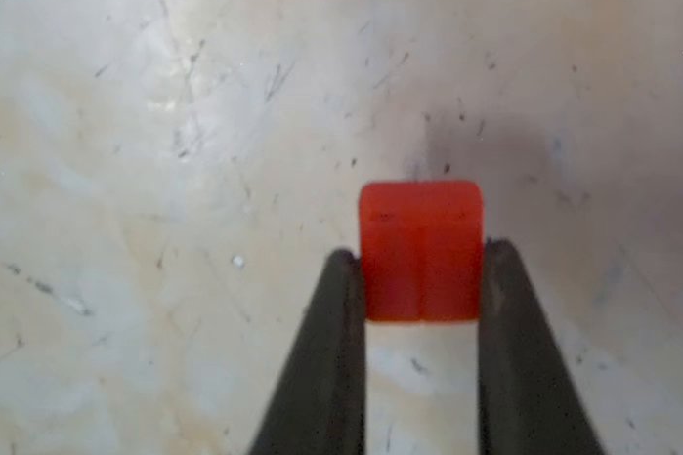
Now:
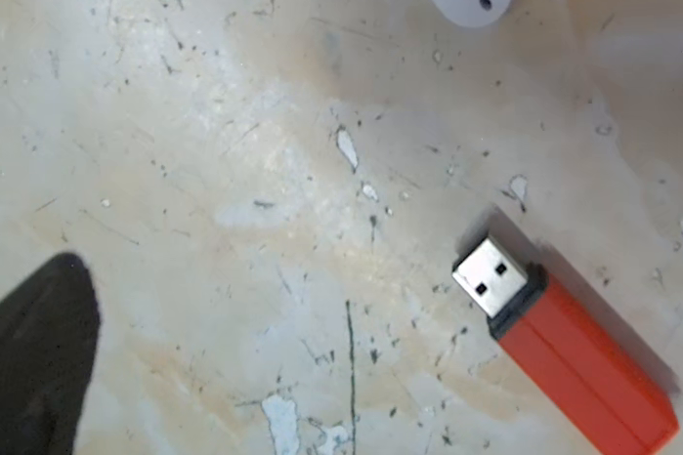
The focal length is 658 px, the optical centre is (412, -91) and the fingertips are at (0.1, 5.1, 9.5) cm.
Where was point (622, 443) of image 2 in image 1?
out of view
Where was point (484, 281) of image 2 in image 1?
out of view
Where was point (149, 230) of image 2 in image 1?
[272, 317]
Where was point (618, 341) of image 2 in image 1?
out of view
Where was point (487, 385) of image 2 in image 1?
out of view
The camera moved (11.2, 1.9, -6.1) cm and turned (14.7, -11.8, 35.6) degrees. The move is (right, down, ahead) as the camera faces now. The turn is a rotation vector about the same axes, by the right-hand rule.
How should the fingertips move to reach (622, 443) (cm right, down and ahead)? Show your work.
Match in image 1: out of view, so can't triangulate
Depth by eye: about 13.7 cm
Right of the camera: about 4.4 cm
Down from the camera: about 10.4 cm
Offset = (right, down, depth) - fingertips = (4.4, 10.4, 13.7) - (0.1, 5.1, 9.5) = (4.3, 5.3, 4.2) cm
Would closing now pinch that exact spot? no
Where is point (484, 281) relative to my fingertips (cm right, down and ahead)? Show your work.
Match in image 1: out of view, so can't triangulate
Depth by eye: about 14.1 cm
Right of the camera: about 1.5 cm
Down from the camera: about 7.5 cm
Offset = (right, down, depth) - fingertips = (1.5, 7.5, 14.1) - (0.1, 5.1, 9.5) = (1.4, 2.4, 4.6) cm
Would closing now pinch that exact spot? no
